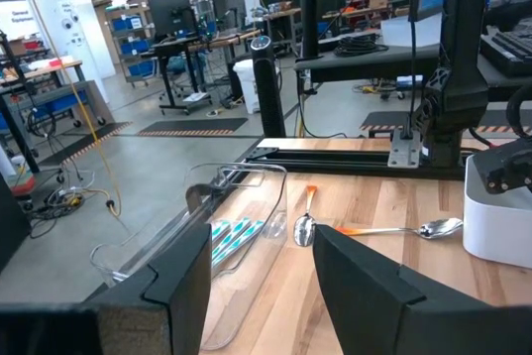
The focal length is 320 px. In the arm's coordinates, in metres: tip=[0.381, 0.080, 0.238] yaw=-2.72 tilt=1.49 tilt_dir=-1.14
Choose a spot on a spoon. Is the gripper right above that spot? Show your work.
Spoon: at (305, 223)
Going straight down, the gripper lands: below the image
Offset right in the image ≈ 0.063 m
Offset up in the image ≈ 0.332 m
Image right, in the arm's axes = (cos(yaw), sin(yaw)) = (cos(-2.72), sin(-2.72)) = (-0.912, -0.409)
Image up, in the arm's axes = (-sin(yaw), cos(yaw)) = (0.409, -0.912)
Move = offset right * image right + offset up * image up = 0.063 * (-0.912, -0.409) + 0.332 * (0.409, -0.912) = (0.078, -0.329) m
New position = tip + move = (0.381, 0.080) + (0.078, -0.329) = (0.459, -0.249) m
Length of the move = sqrt(0.078^2 + (-0.329)^2) = 0.338 m
Lined up (within 0.02 m)? 0.338 >= 0.02, so no
